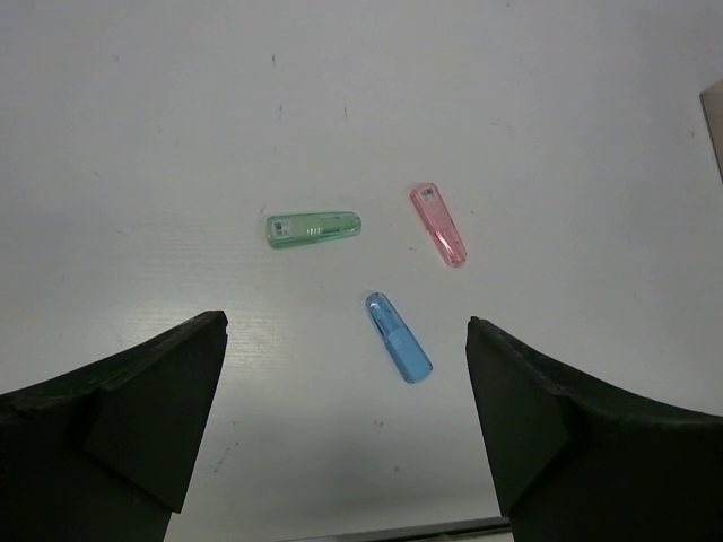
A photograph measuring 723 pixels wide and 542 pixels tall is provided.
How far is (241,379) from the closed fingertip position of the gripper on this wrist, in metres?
0.239

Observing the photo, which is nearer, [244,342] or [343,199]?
[244,342]

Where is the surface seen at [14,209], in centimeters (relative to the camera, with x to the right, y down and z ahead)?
(-27.8, -5.3, 35.0)

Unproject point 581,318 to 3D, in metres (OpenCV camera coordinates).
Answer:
(0.220, 0.044, 0.443)

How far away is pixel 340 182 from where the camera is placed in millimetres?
419

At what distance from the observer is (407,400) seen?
38.5 cm

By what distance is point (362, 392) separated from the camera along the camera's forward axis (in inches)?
14.90

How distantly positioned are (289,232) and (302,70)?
0.572 feet

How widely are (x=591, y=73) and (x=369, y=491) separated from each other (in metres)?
0.523

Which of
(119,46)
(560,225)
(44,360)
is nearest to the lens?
(44,360)

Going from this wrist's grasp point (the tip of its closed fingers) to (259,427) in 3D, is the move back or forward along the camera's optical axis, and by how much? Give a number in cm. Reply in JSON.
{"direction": "forward", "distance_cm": 20.4}

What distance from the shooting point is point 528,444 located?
94mm

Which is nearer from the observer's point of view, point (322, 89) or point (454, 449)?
point (454, 449)

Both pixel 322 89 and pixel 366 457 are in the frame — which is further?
pixel 322 89

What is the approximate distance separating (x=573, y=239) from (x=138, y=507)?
46.5cm

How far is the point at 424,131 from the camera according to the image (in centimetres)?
45.2

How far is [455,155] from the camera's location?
0.454 m

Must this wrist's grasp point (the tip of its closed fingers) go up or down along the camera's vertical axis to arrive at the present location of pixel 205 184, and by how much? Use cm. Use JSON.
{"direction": "up", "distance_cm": 9.6}

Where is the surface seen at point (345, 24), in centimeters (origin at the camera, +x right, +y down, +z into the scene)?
(-1.7, -26.3, 46.2)

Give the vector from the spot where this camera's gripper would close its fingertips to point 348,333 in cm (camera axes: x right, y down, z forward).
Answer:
(-0.5, 3.4, 23.8)

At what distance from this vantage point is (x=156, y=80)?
40.2cm

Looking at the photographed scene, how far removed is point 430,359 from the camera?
15.70 inches

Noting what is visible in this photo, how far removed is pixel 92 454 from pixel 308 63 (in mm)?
438

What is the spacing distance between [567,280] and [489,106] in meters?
0.203

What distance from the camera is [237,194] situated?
1.291ft

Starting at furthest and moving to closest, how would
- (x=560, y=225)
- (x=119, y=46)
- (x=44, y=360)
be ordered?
(x=560, y=225) → (x=119, y=46) → (x=44, y=360)

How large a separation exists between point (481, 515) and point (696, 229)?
1.321 feet
